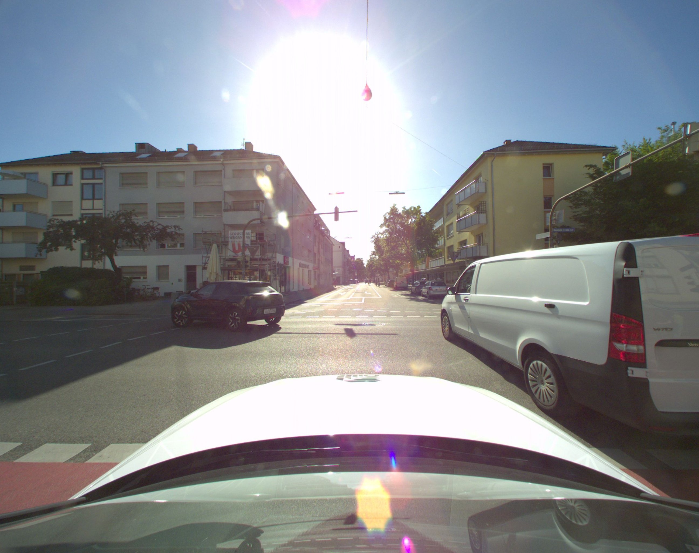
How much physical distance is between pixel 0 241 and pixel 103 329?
29.3 metres

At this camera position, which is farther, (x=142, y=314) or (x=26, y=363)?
(x=142, y=314)

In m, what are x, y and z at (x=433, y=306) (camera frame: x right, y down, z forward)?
(4.72, 1.83, 15.62)

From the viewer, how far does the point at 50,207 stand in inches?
948

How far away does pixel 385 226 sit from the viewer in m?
33.6

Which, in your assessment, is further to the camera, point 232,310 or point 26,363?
point 232,310

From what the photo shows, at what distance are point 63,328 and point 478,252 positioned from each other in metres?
25.2

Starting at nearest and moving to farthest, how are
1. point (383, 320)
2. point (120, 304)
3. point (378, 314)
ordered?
1. point (383, 320)
2. point (378, 314)
3. point (120, 304)

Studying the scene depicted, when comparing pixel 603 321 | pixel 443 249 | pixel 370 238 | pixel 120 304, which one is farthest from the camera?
pixel 370 238

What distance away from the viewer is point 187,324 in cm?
877

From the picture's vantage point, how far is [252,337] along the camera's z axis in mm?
7013

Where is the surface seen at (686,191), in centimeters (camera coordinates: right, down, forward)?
(1774, -439, 1399)

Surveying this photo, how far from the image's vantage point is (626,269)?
2.10m

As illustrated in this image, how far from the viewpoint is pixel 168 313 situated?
44.9 ft

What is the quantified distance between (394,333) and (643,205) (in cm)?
1764

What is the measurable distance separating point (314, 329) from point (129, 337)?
195 inches

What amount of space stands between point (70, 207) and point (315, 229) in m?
26.7

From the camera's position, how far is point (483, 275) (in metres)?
4.59

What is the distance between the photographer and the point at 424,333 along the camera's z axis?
7207 mm

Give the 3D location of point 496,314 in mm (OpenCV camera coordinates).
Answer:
(2110, 579, 3886)

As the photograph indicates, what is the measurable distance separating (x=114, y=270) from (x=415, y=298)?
27047mm

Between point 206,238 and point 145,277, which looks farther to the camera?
point 145,277

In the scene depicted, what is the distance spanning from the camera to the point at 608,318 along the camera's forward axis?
7.08 feet
